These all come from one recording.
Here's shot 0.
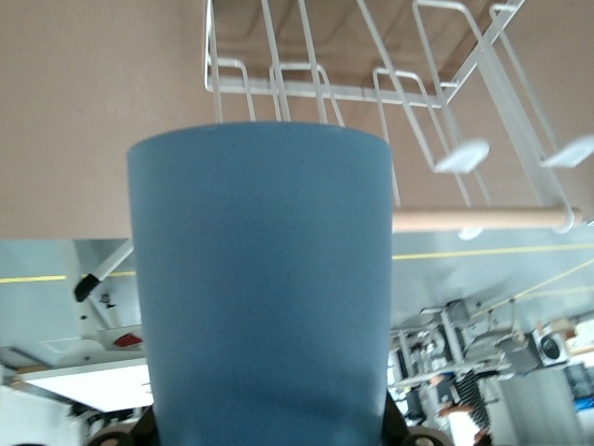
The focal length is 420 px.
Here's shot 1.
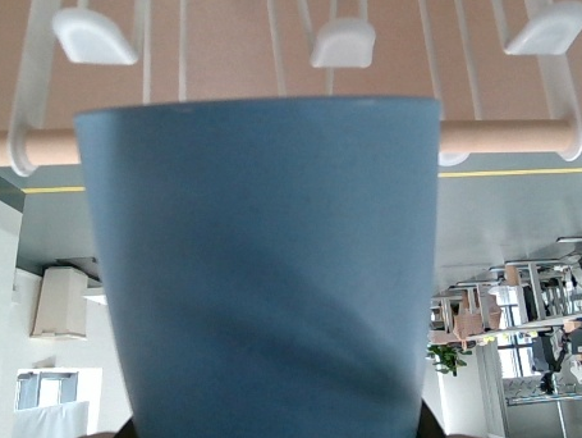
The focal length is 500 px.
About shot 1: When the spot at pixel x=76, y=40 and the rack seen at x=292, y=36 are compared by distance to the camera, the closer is the spot at pixel x=76, y=40.
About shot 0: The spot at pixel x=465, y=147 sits 8 inches from the camera.
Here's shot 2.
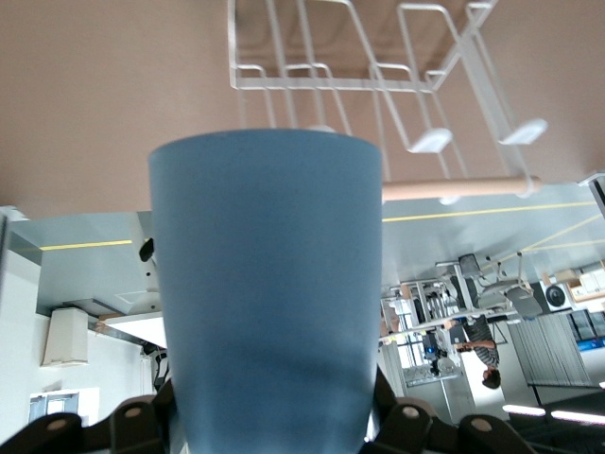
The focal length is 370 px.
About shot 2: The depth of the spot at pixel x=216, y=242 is 3 inches.
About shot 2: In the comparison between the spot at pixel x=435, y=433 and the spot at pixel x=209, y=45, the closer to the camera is the spot at pixel x=435, y=433.
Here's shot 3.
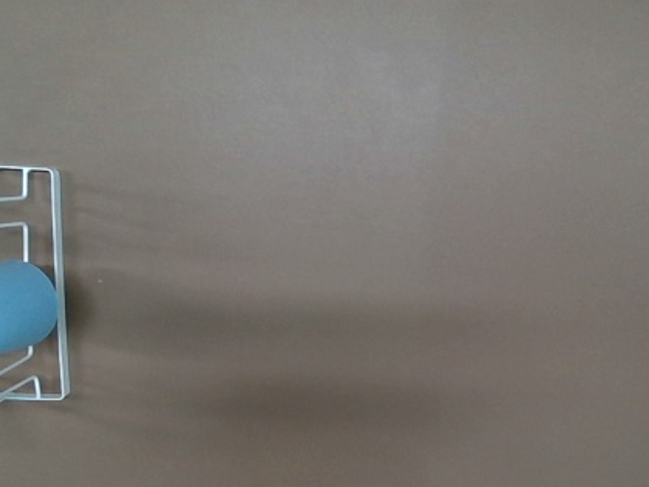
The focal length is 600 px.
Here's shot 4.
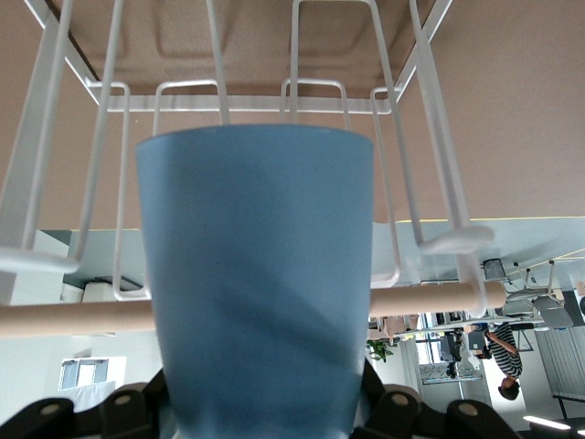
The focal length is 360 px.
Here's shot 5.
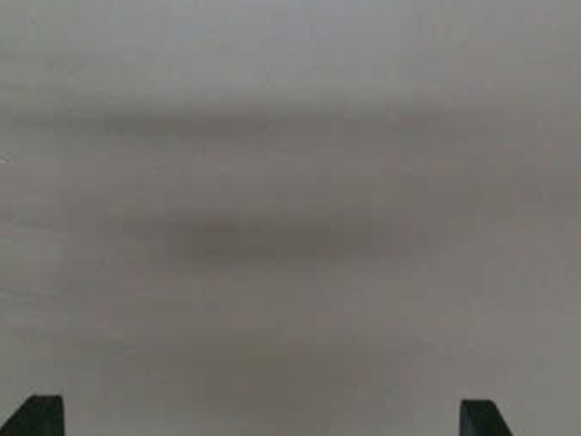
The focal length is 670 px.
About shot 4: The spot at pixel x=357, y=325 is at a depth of 4 inches.
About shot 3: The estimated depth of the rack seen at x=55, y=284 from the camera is 23 inches.
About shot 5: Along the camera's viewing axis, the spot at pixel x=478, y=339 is 23 inches out.
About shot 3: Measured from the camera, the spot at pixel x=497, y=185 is 22 inches away.
